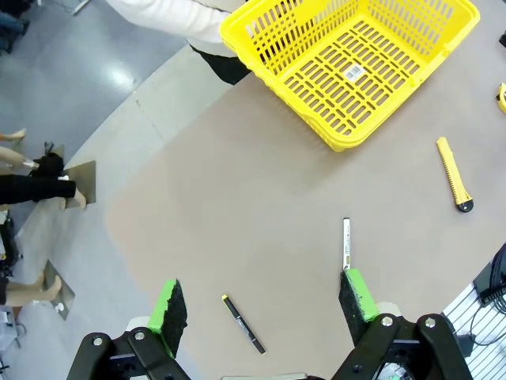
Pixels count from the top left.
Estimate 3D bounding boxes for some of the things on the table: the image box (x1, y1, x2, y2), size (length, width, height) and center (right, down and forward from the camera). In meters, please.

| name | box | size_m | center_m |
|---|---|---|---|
| yellow utility knife | [437, 137, 474, 212] | [0.141, 0.036, 0.016] | [0.361, -0.027, 0.429] |

